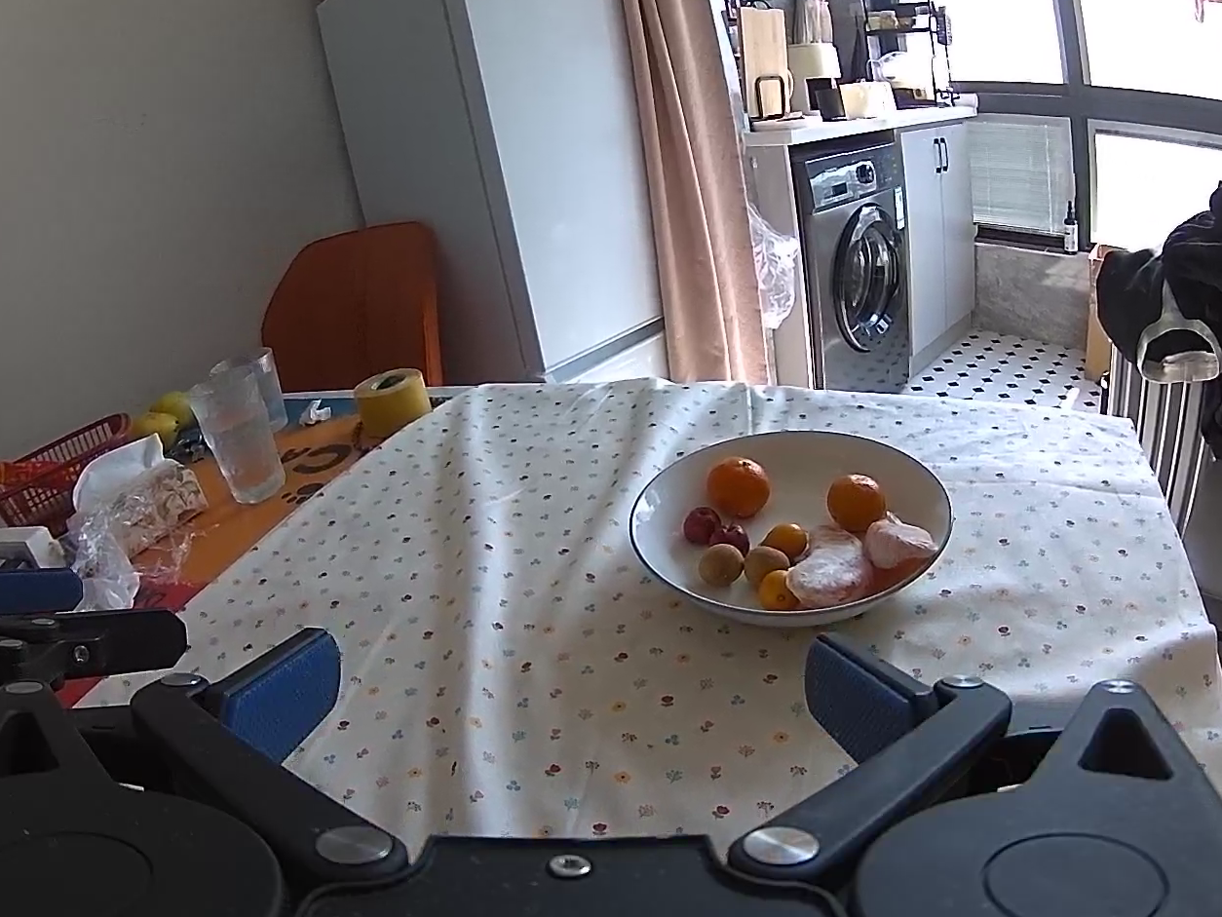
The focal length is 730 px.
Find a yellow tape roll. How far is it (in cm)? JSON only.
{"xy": [393, 401], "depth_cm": 77.6}
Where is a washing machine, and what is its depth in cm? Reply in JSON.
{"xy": [848, 189], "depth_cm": 182.3}
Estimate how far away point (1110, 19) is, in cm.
169.9
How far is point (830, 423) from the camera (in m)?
0.62
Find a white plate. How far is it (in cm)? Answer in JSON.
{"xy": [799, 462], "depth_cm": 52.0}
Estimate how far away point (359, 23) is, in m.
1.25
